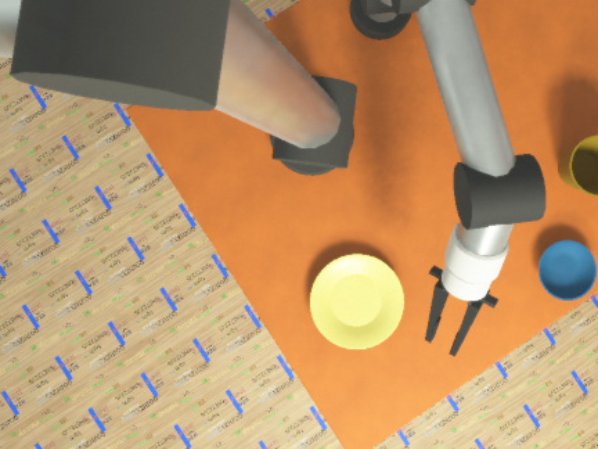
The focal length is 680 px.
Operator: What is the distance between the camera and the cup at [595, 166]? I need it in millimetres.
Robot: Roughly 1043 millimeters
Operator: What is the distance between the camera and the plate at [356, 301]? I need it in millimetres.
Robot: Roughly 1052 millimeters
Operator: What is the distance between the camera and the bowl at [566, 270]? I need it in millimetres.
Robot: Roughly 1051 millimeters
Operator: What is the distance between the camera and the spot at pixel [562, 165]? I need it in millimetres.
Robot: Roughly 1011 millimeters
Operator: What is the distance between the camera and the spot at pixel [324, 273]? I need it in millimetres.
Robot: Roughly 1036 millimeters
